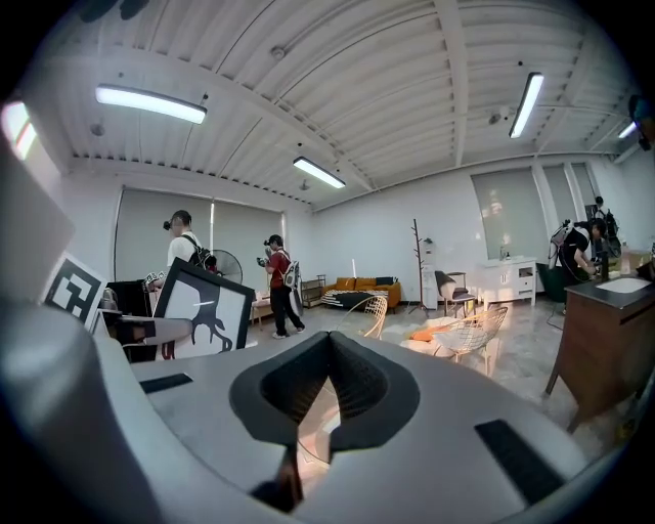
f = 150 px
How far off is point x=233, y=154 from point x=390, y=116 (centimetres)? 239.4
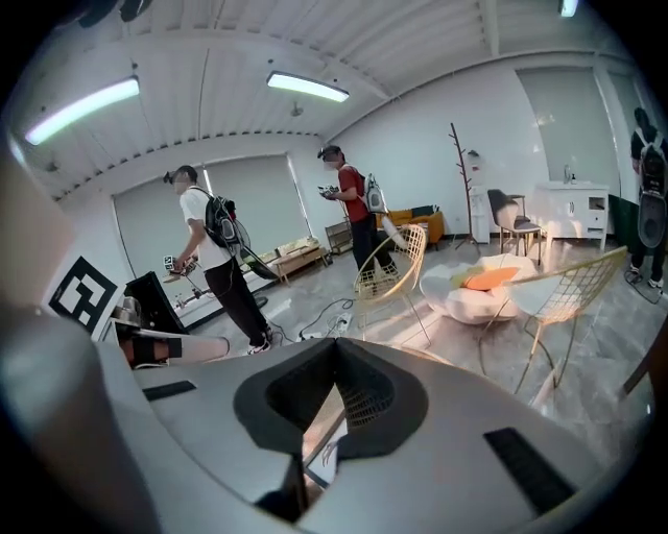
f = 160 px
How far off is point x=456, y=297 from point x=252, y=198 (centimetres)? 337.5
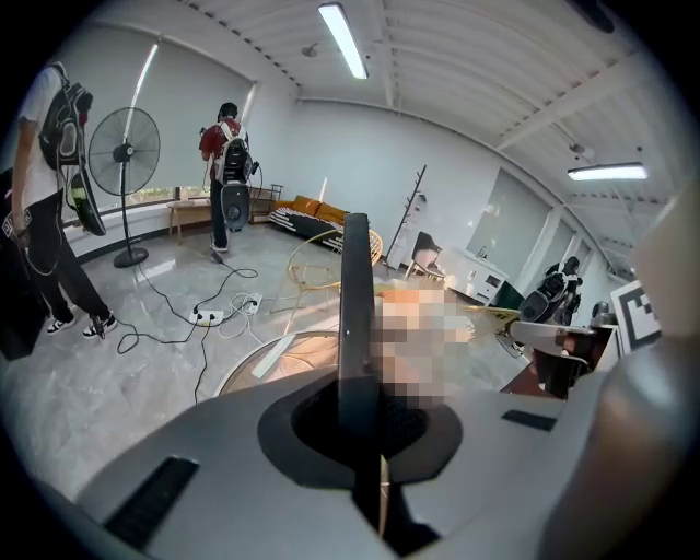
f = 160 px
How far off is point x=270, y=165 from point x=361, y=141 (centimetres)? 187.3
